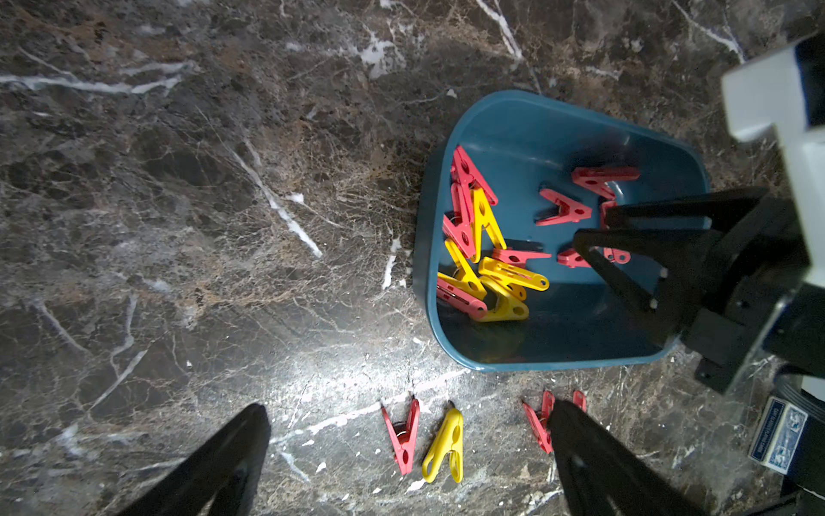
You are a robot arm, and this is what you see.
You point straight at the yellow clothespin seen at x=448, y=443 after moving 4cm to the right and 16cm down.
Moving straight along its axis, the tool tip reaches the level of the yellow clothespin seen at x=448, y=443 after 9cm.
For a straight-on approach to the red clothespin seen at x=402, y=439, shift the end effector 0cm to the left and 15cm down.
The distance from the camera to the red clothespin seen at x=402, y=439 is 24cm.
